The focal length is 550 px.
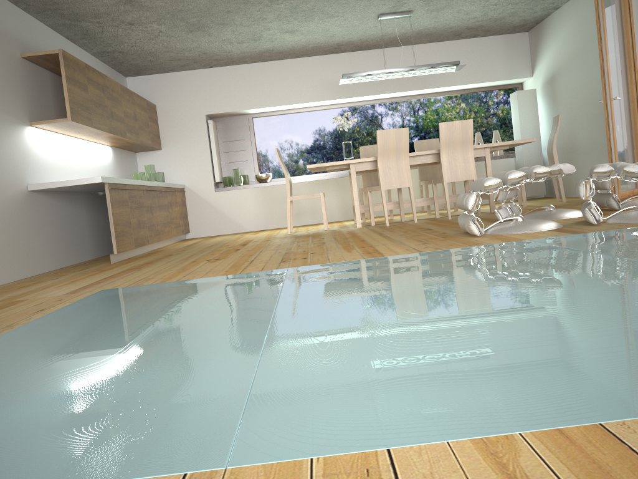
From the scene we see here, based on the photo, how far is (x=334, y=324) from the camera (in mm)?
1720

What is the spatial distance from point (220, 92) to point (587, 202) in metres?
5.77

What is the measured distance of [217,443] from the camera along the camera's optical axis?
0.95 metres

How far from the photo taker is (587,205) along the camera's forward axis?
3.69 meters

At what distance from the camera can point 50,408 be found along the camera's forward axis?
1.23 m

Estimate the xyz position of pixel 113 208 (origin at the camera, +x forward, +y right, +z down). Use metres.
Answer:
(5.17, -1.92, -0.13)

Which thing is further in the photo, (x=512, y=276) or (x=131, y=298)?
(x=131, y=298)

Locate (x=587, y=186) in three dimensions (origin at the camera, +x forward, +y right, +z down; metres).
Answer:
(3.60, 1.75, -0.24)

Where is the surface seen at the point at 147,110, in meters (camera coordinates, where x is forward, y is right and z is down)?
(7.62, -2.37, -1.56)

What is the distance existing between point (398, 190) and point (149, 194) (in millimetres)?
2866

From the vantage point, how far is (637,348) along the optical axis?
1174mm

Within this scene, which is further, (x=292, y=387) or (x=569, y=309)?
(x=569, y=309)

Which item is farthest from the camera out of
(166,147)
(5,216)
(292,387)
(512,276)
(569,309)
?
(166,147)

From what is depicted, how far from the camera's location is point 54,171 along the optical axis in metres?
5.45

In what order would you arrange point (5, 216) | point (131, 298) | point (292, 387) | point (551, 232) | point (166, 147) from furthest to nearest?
point (166, 147)
point (5, 216)
point (551, 232)
point (131, 298)
point (292, 387)

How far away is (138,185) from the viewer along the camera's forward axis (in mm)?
5979

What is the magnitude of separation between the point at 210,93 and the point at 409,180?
12.0 feet

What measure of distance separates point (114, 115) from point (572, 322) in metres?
5.84

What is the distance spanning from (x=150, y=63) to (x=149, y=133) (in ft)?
3.07

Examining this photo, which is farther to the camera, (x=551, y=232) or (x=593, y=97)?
(x=593, y=97)

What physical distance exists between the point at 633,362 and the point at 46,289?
11.5 ft

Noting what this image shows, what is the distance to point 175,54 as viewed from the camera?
7.20 metres

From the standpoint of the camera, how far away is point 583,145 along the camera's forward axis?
692cm
